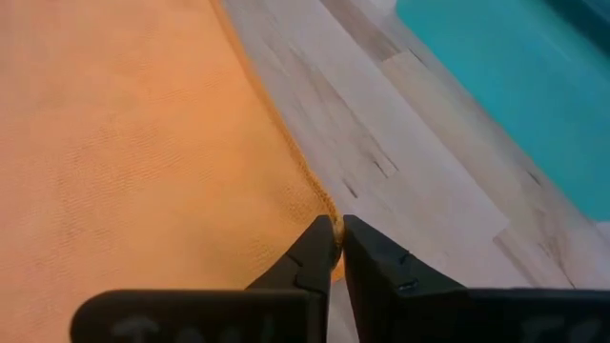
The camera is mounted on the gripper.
Distance of point (38, 19) relative to point (51, 77)? Measure in inches. Number only.
2.0
Distance of point (358, 271) relative to point (59, 203)? Measure in inches. Number only.
6.5
Distance of point (339, 157) relative to point (495, 257)? Measure in inches. Number only.
4.7
am i right that point (59, 203) is further from camera than point (38, 19)
Return a boolean.
False
